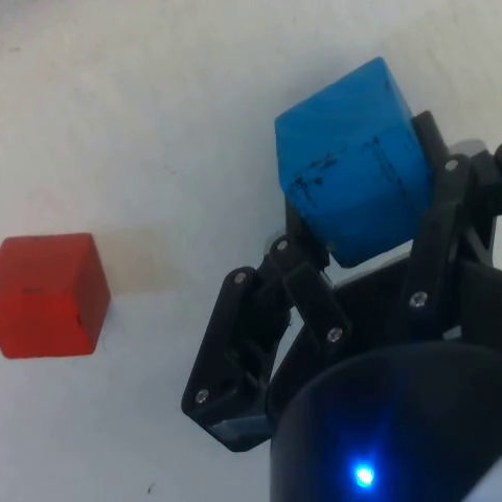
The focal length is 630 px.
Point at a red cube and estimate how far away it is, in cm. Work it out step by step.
Location: (43, 293)
Endpoints: (40, 236), (46, 355)
Size in the image = √((46 − 40)² + (355 − 236)²) = 119 px
Actual size ≈ 6.5 cm
Distance from the camera = focal length × actual size ÷ size in the image = 630 × 6.5 ÷ 119 = 34.4 cm
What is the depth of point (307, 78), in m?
0.305
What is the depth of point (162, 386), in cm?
44.4
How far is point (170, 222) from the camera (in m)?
0.355
